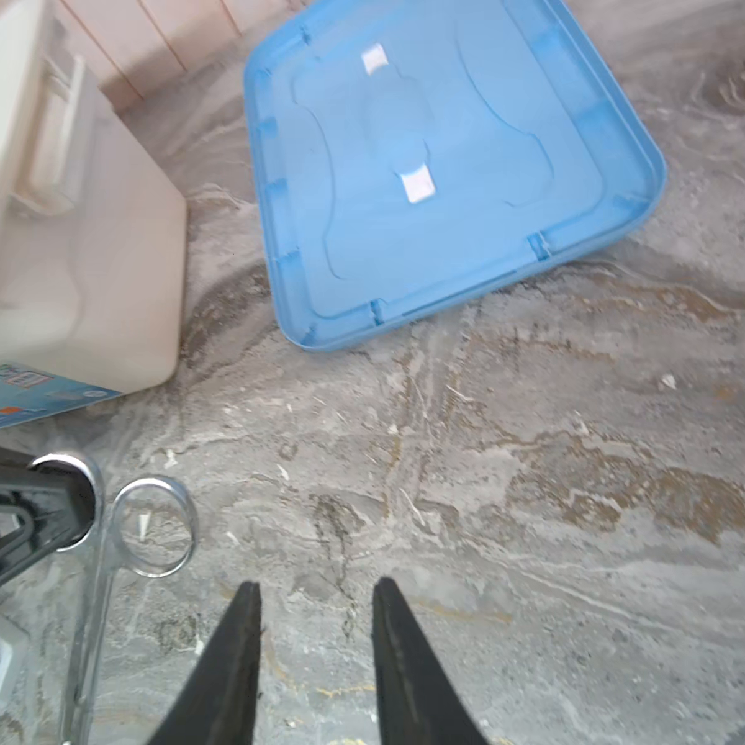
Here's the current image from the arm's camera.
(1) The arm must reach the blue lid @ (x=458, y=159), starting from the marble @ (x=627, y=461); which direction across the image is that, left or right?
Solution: left
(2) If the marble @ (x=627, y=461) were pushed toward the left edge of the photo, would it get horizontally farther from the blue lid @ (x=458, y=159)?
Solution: no
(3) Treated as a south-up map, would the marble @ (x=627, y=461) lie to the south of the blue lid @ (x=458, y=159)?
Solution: no
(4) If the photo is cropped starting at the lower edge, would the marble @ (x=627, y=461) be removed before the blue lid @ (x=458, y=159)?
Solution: yes
